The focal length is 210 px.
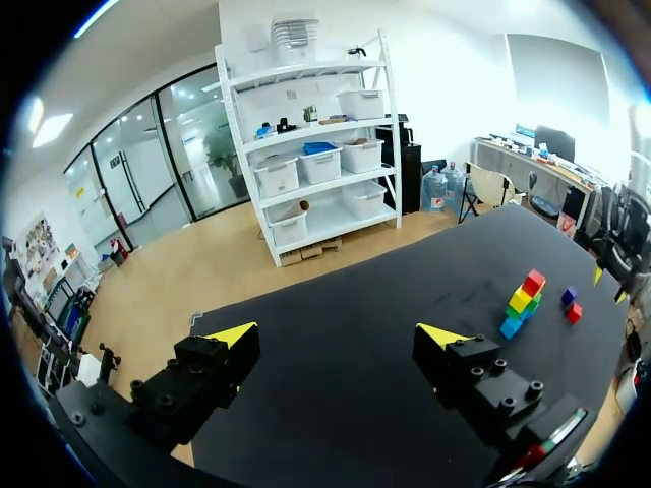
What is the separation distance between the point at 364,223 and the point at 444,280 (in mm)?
1349

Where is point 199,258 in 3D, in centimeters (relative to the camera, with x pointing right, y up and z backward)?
(-141.8, -10.6, -192.5)

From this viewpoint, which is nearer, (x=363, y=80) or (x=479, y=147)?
(x=363, y=80)

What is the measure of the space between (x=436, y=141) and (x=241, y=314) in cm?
255.6

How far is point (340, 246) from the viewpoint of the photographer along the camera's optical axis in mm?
1782

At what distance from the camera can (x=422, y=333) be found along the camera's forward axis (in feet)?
0.315

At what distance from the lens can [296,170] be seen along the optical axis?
137.0 cm

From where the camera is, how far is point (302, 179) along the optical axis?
4.963 feet

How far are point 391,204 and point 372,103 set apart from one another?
3.108 ft

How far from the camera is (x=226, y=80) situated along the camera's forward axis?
0.879 metres

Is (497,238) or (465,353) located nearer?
(465,353)

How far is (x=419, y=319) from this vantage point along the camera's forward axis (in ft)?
1.160

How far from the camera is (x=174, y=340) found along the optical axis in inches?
44.39

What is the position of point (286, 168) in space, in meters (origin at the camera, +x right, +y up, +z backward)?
(-0.322, 0.531, -1.319)

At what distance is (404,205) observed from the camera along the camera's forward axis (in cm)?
197.4

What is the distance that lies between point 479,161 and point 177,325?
12.065ft

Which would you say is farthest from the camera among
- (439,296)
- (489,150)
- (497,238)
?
(489,150)

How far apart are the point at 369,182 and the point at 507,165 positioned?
1.836 metres

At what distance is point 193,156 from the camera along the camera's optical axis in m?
2.249

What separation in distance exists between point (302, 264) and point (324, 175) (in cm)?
70.5

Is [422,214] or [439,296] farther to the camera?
[422,214]

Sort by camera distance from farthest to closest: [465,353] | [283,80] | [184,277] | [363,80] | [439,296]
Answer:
[184,277], [363,80], [283,80], [439,296], [465,353]

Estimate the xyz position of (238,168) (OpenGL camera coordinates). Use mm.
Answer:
(-1326, 1104, -2581)
